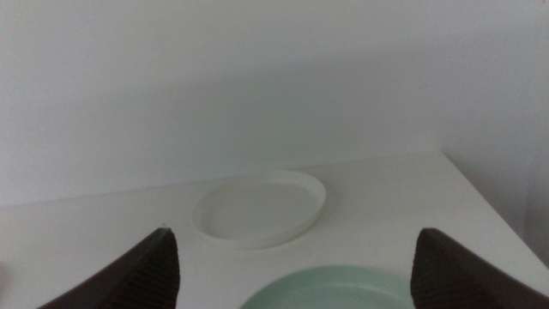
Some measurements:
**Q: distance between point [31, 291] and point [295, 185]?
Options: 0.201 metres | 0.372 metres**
0.372 metres

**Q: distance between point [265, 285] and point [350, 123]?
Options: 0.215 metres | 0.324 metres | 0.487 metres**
0.324 metres

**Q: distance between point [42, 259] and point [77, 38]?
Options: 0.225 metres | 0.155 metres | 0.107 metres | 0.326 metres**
0.326 metres

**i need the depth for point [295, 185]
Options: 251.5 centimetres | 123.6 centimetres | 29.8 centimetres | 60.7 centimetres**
60.7 centimetres

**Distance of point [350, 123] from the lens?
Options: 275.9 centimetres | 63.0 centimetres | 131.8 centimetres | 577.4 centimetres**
63.0 centimetres

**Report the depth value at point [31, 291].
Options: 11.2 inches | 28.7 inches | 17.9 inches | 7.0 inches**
17.9 inches

